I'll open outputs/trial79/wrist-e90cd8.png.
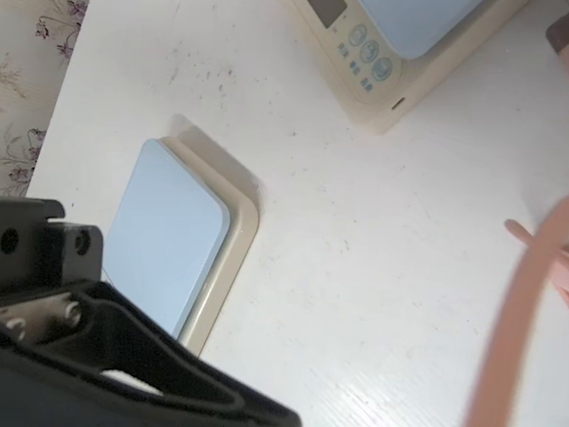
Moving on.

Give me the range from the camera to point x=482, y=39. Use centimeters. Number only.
28.3

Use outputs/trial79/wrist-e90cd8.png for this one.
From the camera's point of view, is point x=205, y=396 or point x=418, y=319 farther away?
point x=418, y=319

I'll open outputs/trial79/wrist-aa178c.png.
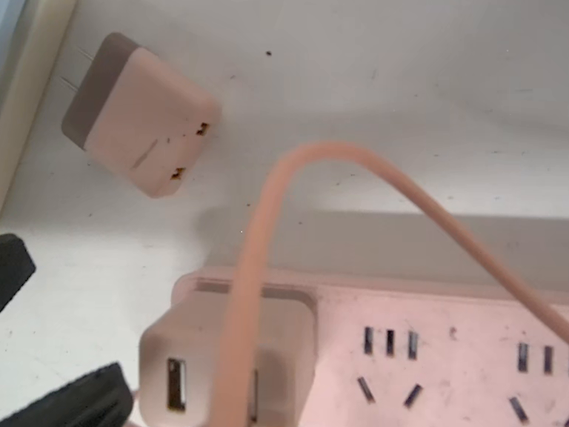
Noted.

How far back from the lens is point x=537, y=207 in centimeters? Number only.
17.8

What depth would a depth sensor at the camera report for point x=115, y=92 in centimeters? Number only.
16.7

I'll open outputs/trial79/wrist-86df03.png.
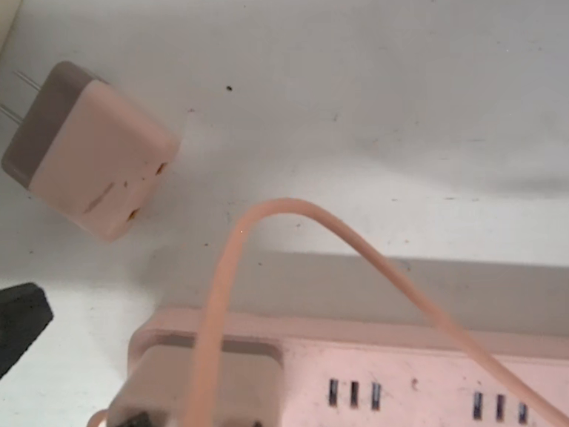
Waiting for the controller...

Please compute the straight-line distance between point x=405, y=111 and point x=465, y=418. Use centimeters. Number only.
9.2

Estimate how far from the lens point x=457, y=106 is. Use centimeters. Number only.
17.9

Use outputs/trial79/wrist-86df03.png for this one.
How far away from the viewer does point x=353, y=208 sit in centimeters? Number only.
18.2

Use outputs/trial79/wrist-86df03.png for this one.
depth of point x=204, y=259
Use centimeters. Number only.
18.3

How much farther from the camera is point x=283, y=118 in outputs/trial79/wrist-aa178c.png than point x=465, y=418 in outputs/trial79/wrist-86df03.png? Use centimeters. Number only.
2.6

